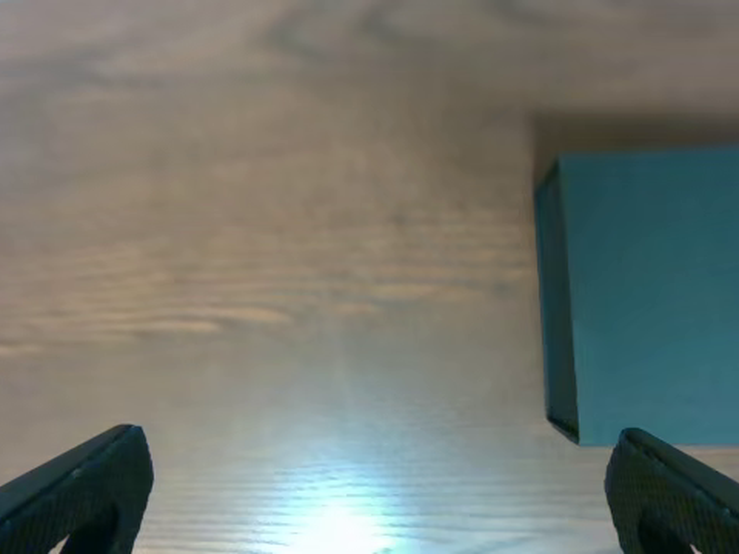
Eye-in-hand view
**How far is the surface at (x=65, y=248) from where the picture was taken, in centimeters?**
44.1 cm

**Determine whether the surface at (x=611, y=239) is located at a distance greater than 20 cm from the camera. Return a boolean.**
True

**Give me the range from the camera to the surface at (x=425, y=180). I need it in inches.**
16.2 in

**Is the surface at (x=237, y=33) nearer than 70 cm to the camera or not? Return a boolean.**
True

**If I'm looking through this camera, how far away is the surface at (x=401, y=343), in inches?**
15.6 in

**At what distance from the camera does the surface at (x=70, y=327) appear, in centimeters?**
43.0 cm

